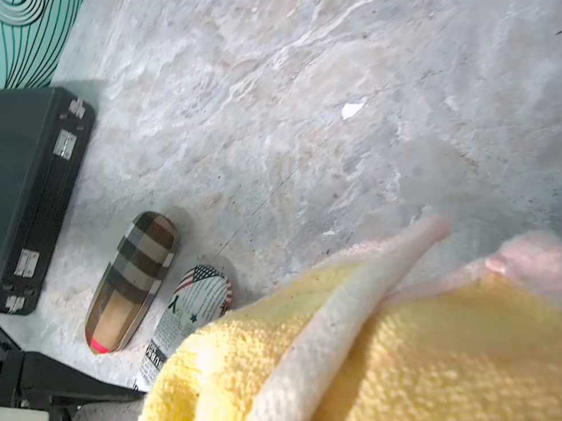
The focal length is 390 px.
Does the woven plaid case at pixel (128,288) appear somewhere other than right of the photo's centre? yes
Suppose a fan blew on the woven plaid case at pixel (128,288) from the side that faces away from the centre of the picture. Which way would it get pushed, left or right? right
